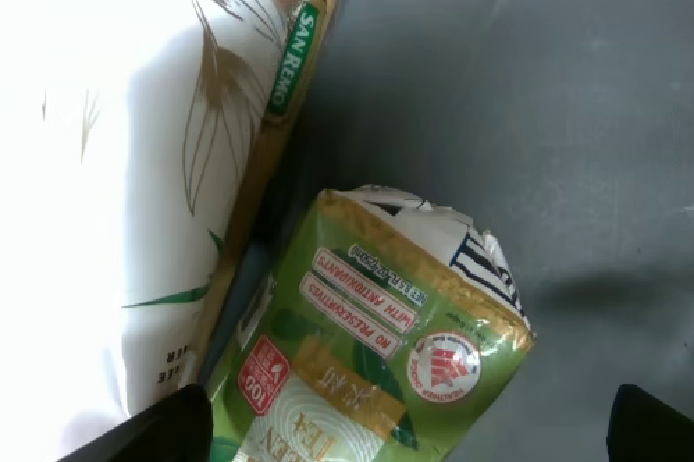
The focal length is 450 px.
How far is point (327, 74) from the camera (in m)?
0.126
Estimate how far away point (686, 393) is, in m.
0.120
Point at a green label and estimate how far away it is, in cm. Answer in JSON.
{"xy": [294, 60], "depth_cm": 11.0}
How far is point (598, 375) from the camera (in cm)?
12.4
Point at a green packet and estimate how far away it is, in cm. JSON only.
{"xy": [383, 341], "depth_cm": 9.2}
